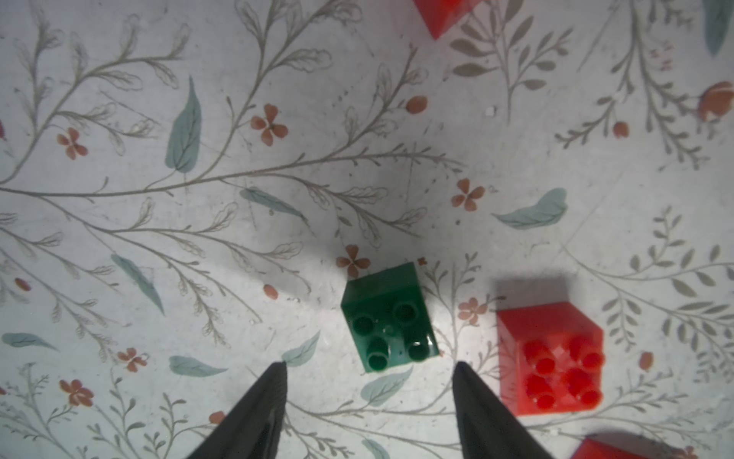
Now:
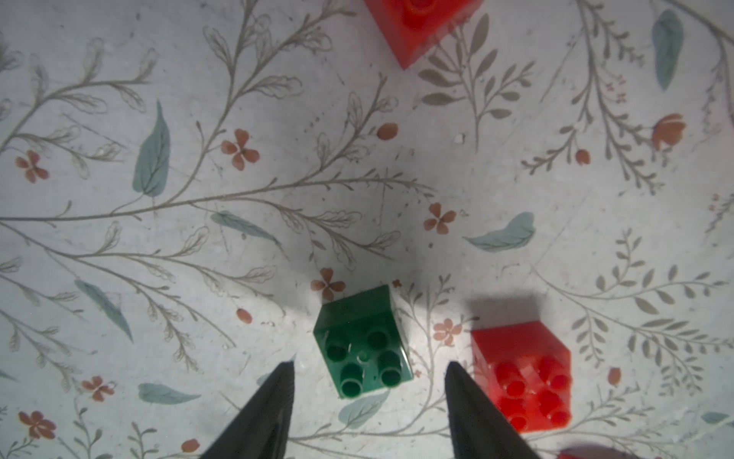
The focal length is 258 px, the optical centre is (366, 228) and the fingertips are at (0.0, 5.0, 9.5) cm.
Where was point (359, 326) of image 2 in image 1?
[385, 302]
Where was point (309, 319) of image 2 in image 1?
[334, 296]
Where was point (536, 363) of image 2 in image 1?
[566, 342]
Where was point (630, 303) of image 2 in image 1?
[667, 285]
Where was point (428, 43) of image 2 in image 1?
[461, 11]
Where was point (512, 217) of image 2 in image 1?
[544, 193]
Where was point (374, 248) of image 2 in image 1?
[400, 224]
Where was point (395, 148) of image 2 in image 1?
[423, 122]
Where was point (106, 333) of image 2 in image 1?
[140, 306]
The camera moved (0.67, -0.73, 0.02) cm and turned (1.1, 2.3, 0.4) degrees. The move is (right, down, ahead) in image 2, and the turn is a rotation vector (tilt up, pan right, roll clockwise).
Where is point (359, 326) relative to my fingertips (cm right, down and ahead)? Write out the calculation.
Match in image 1: (385, 302)
Lens distortion: small
Without the rotation = (385, 302) rotated by (-1.1, -2.3, -0.4) degrees = (375, 307)
Shift in y = 307 - 326 = -19 px
Pixels from centre = 307 - 228 = 79 px
Depth = (focal length · move down - pixels from centre · move ahead) / shift = (258 · (-0.73) - 79 · 0.02) / (-19) = (-188.34 - 1.58) / (-19) = -189.92 / (-19) = 10.0 cm
Right of the camera ≈ -0.3 cm
Down from the camera ≈ 3.6 cm
Offset = (right, down, depth) - fingertips = (-0.3, 3.6, 10.0) - (0.0, 5.0, 9.5) = (-0.3, -1.4, 0.5) cm
Between the fingers? maybe
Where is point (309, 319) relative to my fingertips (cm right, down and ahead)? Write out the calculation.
Match in image 1: (334, 296)
Lens distortion: small
Without the rotation = (334, 296) rotated by (-1.1, -2.3, -0.4) degrees = (324, 302)
Shift in y = 302 - 319 = -17 px
Pixels from centre = 302 - 228 = 74 px
Depth = (focal length · move down - pixels from centre · move ahead) / shift = (258 · (-0.73) - 74 · 0.02) / (-17) = (-188.34 - 1.48) / (-17) = -189.82 / (-17) = 11.2 cm
Right of the camera ≈ -2.4 cm
Down from the camera ≈ 3.7 cm
Offset = (right, down, depth) - fingertips = (-2.4, 3.7, 11.2) - (0.0, 5.0, 9.5) = (-2.4, -1.3, 1.7) cm
Between the fingers? no
